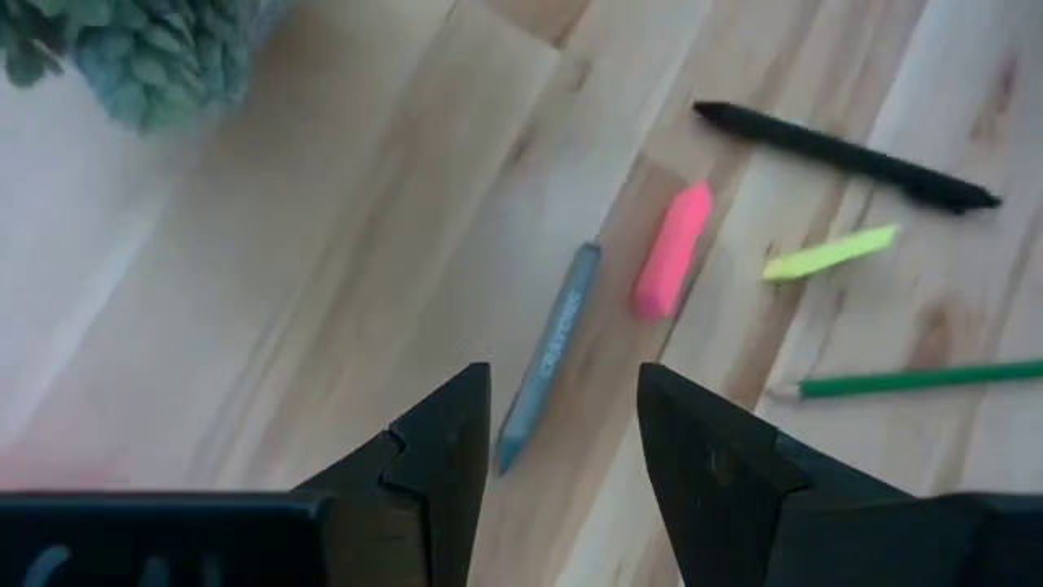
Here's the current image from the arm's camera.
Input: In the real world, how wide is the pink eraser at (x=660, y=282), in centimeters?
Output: 1.5 centimeters.
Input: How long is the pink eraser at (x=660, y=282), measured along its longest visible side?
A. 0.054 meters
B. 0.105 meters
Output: A
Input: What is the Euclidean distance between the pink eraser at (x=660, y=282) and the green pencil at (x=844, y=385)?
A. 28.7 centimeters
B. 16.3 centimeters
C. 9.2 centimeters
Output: C
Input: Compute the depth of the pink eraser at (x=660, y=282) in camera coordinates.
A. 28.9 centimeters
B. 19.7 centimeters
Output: B
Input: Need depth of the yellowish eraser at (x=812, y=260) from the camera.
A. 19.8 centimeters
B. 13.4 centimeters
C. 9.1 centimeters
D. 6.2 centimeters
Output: A
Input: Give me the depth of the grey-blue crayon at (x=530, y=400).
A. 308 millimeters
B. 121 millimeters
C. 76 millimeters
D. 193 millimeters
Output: D
